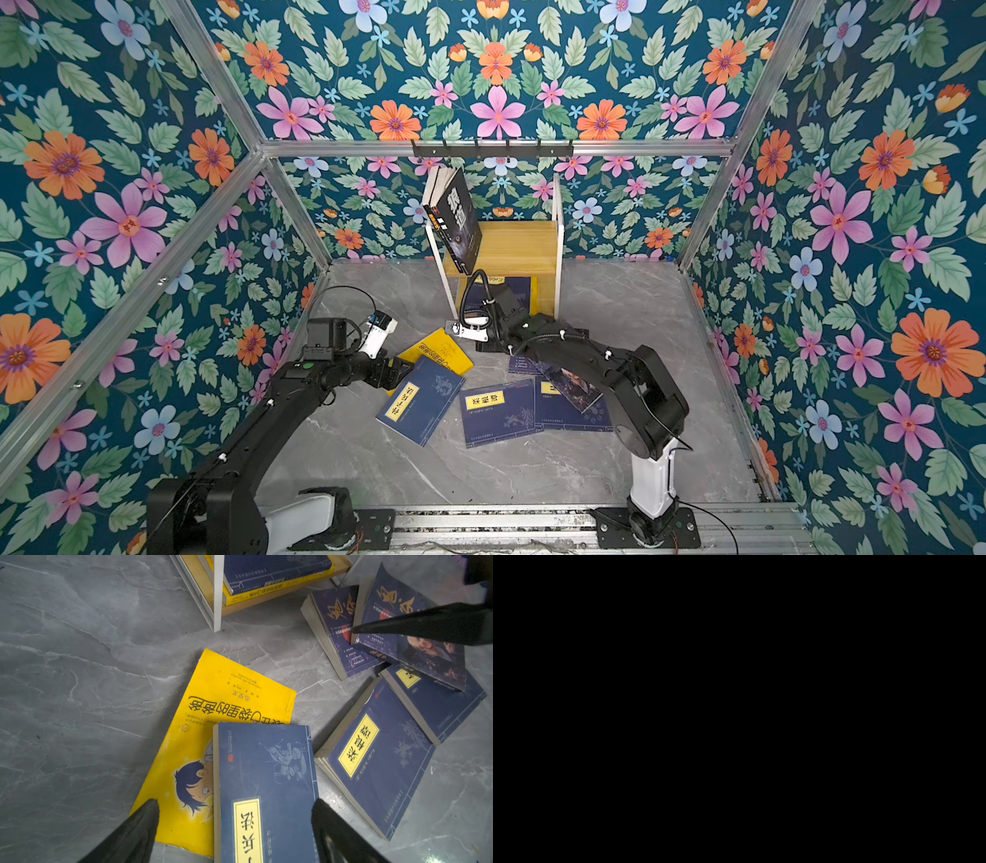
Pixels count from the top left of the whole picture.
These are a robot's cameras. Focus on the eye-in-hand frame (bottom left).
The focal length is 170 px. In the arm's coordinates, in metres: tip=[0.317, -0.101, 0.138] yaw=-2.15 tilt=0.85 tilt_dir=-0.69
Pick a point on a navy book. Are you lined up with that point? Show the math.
Navy book: pixel (266, 781)
Where the gripper would land if it went straight down: (224, 798)
Gap right in the picture ≈ 0.047 m
Gap up in the picture ≈ 0.014 m
Picture right, in the arm's axes = (cos(yaw), sin(yaw)) = (cos(-2.15), sin(-2.15)) = (-0.547, -0.837)
Picture up, in the arm's axes = (-sin(yaw), cos(yaw)) = (0.837, -0.547)
Move = gap right × picture right + gap up × picture up = 0.047 × (-0.547, -0.837) + 0.014 × (0.837, -0.547) = (-0.014, -0.047) m
New position = tip + move = (0.317, -0.101) + (-0.014, -0.047) = (0.303, -0.148) m
Distance to move = √((-0.014)² + (-0.047)²) = 0.049 m
Lined up (within 0.02 m)? 0.049 ≥ 0.02, so no
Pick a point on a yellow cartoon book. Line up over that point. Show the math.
Yellow cartoon book: pixel (213, 694)
Where the gripper would land if it went straight down: (224, 798)
Gap right in the picture ≈ -0.015 m
Gap up in the picture ≈ 0.114 m
Picture right, in the arm's axes = (cos(yaw), sin(yaw)) = (cos(-2.15), sin(-2.15)) = (-0.547, -0.837)
Picture up, in the arm's axes = (-sin(yaw), cos(yaw)) = (0.837, -0.547)
Move = gap right × picture right + gap up × picture up = -0.015 × (-0.547, -0.837) + 0.114 × (0.837, -0.547) = (0.104, -0.050) m
New position = tip + move = (0.317, -0.101) + (0.104, -0.050) = (0.421, -0.151) m
Distance to move = √(0.104² + (-0.050)²) = 0.115 m
Lined up before moving (within 0.02 m)? 0.115 ≥ 0.02, so no
